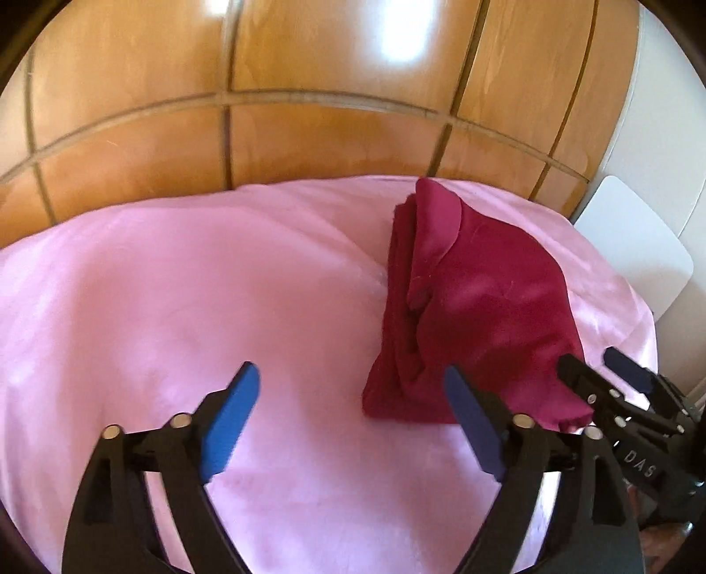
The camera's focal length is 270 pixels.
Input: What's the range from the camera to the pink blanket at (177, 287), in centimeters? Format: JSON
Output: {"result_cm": 20.1}
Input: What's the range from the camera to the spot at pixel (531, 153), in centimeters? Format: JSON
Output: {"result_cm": 49.6}
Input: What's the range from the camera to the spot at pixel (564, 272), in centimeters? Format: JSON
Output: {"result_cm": 34.7}
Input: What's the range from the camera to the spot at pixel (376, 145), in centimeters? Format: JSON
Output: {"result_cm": 40.5}
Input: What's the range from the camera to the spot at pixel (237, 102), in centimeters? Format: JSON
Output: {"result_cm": 28.0}
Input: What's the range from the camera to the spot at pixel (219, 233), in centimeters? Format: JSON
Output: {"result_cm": 25.4}
